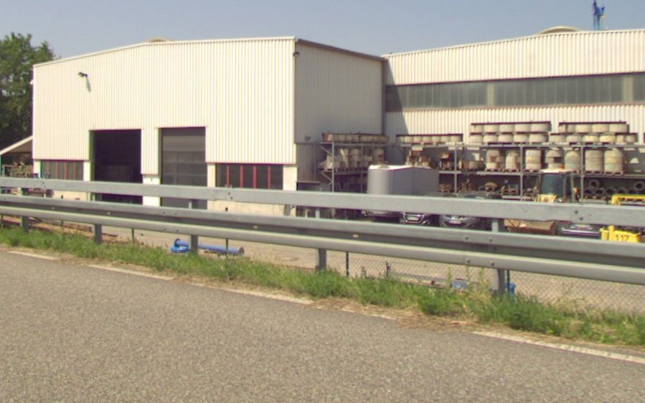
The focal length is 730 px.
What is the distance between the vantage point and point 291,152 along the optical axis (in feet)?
114

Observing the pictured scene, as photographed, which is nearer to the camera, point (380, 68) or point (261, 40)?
point (261, 40)

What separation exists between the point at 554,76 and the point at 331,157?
38.8 ft

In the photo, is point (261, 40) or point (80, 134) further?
point (80, 134)

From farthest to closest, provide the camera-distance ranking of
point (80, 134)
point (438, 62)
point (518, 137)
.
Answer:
point (80, 134), point (438, 62), point (518, 137)

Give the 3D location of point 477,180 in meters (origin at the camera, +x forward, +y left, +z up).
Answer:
(39.18, -7.99, 1.14)

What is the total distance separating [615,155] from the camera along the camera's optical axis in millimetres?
34284

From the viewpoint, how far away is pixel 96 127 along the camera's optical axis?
42079mm

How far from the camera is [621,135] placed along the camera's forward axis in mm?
34123

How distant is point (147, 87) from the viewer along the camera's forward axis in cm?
3951

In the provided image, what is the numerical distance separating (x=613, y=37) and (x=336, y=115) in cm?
1358

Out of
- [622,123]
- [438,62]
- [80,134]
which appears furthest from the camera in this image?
[80,134]

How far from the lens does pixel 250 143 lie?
35.8 meters

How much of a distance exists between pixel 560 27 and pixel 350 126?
11.6 metres

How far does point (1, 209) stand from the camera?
11144mm

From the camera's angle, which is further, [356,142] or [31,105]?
[31,105]

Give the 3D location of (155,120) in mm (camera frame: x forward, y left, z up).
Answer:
(39286, 9161, 4275)

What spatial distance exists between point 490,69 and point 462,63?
1.56 meters

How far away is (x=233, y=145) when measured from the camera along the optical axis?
3643 cm

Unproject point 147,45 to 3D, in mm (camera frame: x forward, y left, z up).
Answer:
(39375, 9706, 8351)

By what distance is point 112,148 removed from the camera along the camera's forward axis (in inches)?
2004

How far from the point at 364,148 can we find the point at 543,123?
8.99 metres

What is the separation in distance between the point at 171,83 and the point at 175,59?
1.29 m
